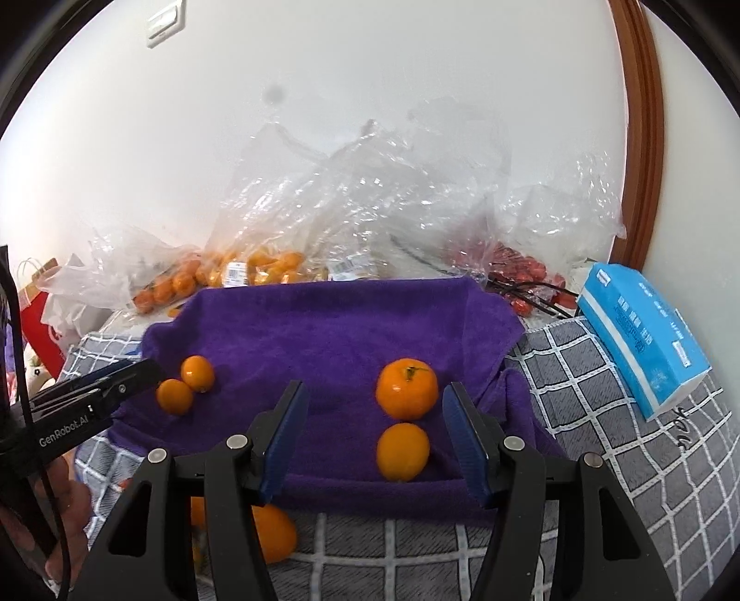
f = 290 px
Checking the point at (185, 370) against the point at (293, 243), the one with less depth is the point at (185, 370).
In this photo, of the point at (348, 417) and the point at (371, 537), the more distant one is the point at (348, 417).
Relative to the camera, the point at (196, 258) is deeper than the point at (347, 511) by 268 millimetres.
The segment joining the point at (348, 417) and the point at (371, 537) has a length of 92 millimetres.
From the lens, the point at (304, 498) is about 138 millimetres away.
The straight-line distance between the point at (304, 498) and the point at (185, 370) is 162 millimetres.
